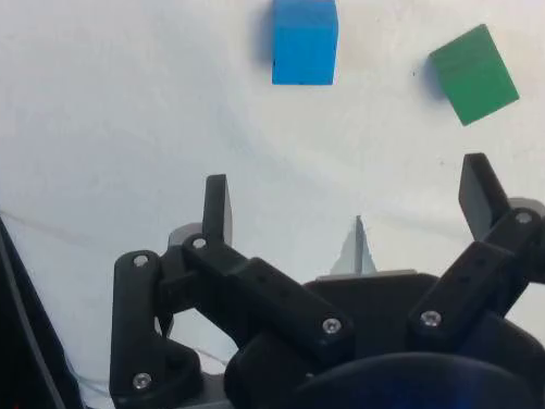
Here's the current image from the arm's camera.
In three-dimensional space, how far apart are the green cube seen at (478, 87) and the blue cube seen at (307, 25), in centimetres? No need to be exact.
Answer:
15cm
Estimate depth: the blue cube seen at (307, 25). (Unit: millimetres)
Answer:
503mm
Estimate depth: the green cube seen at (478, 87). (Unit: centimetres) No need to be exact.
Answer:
53cm
